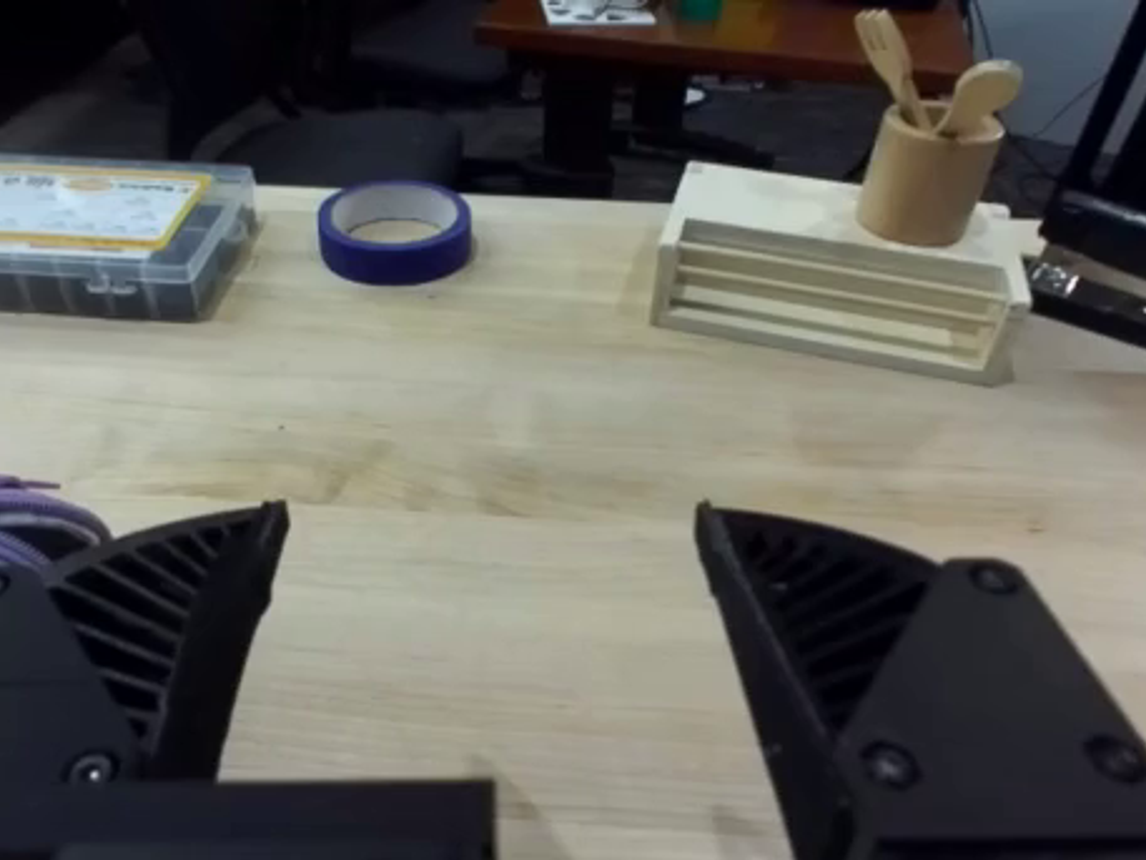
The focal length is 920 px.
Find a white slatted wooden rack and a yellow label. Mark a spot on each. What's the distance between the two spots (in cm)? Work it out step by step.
White slatted wooden rack: at (841, 267), depth ≈ 49.1 cm
Yellow label: at (58, 236), depth ≈ 51.3 cm
Difference in the image plane ≈ 42.9 cm
Depth difference = 51.3 - 49.1 = 2.2 cm
Distance = sqrt(difference in the image plane^2 + depth difference^2) = sqrt(42.9^2 + 2.2^2) = 43.0 cm
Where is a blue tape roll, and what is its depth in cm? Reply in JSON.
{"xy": [397, 231], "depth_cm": 58.9}
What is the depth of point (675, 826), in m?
0.298
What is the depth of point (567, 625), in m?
0.359
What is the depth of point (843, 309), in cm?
50.1
